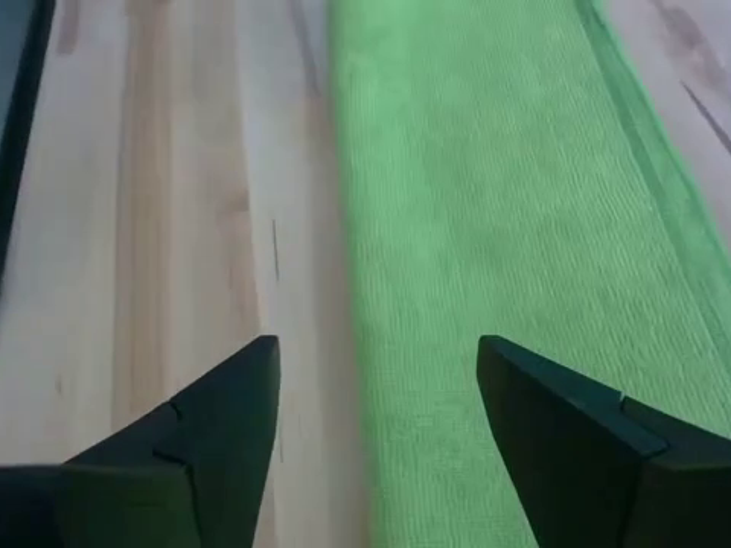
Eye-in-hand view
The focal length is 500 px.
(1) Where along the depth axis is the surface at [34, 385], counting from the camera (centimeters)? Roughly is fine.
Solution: Roughly 22 cm
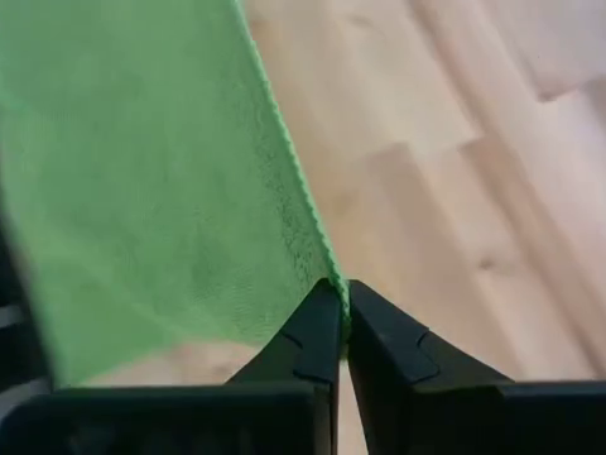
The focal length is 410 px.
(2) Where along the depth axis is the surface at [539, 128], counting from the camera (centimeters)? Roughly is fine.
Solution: Roughly 25 cm
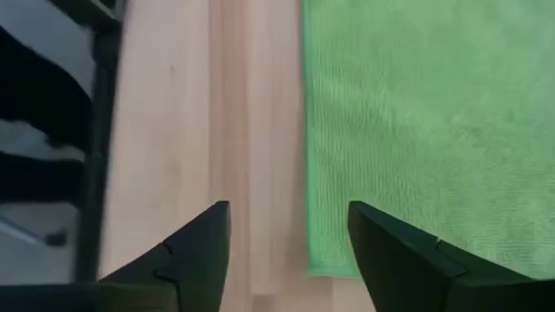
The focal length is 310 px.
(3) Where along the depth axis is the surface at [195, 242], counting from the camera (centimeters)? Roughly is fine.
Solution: Roughly 7 cm
